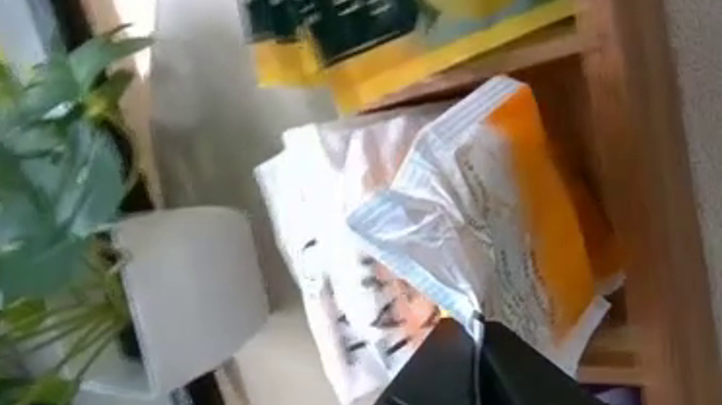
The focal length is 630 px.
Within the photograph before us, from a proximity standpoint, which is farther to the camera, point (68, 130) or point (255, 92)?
point (255, 92)

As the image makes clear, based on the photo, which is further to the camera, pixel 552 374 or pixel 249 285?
pixel 249 285

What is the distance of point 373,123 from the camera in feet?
0.480

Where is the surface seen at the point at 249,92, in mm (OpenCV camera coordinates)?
(-45, -45, 269)

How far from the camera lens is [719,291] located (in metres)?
0.164

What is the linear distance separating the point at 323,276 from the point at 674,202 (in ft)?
0.281

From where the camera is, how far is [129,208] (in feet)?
1.046

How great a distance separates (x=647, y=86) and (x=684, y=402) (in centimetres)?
7.3

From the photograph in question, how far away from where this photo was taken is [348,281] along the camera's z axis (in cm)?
14.0

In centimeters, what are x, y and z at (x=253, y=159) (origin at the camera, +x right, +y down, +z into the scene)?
(-4.5, -1.8, 27.5)

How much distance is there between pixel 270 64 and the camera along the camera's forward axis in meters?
0.160

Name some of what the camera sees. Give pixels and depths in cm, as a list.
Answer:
- wooden tray [653, 183]: 13.2 cm

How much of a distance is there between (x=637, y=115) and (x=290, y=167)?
0.257 feet

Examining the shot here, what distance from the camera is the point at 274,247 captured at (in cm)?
27.7

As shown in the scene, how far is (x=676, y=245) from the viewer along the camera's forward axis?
14.2 cm

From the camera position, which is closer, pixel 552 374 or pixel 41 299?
pixel 552 374

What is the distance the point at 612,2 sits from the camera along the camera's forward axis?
0.125 m

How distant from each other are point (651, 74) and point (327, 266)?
0.087 meters
